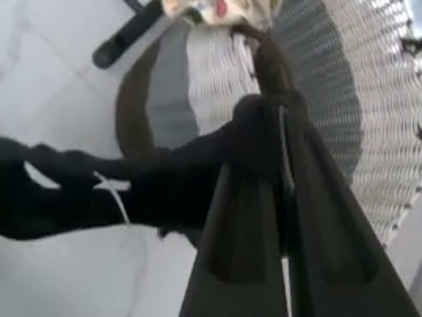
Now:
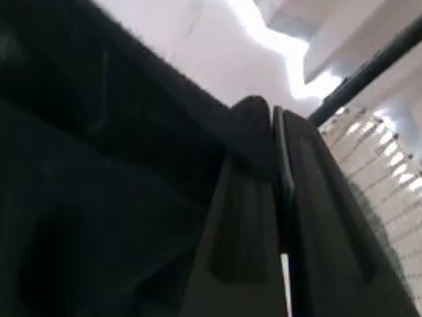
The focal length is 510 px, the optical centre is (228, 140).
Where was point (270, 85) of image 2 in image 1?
out of view
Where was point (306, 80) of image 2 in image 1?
out of view
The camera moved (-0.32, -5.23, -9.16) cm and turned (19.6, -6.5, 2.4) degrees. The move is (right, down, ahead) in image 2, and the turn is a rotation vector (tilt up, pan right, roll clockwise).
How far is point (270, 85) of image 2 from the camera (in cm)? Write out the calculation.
In image 1: out of view, so can't triangulate
Depth by eye ≈ 135.5 cm
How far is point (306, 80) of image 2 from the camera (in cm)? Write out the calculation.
In image 1: out of view, so can't triangulate
Depth by eye ≈ 139.7 cm
